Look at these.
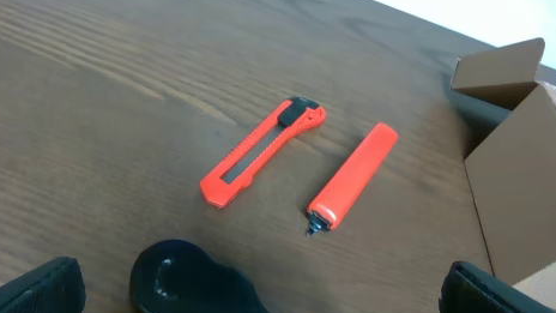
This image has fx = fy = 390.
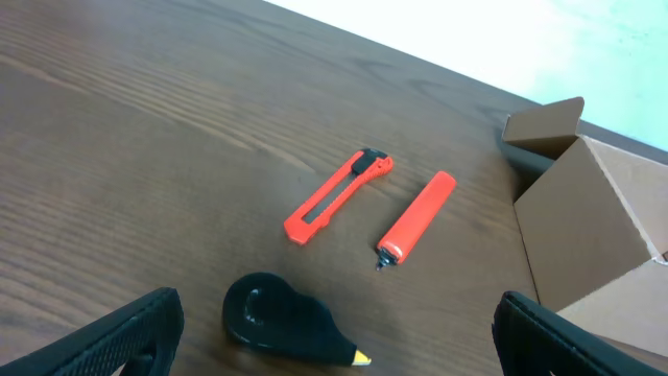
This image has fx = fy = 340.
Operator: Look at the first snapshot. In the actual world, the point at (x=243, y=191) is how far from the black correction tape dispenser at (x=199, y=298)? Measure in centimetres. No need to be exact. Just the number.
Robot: 9
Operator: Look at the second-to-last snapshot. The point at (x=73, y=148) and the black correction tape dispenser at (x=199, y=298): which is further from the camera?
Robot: point at (x=73, y=148)
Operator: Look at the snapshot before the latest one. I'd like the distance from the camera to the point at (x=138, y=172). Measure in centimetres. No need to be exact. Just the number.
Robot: 26
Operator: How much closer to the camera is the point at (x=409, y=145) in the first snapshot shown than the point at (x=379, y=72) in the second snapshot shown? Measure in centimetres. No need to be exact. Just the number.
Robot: 12
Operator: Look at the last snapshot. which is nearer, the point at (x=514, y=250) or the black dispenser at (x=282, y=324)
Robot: black dispenser at (x=282, y=324)
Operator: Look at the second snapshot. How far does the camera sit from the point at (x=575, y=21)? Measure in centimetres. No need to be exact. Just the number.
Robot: 50
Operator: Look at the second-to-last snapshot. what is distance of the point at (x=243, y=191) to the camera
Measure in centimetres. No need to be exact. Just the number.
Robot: 28
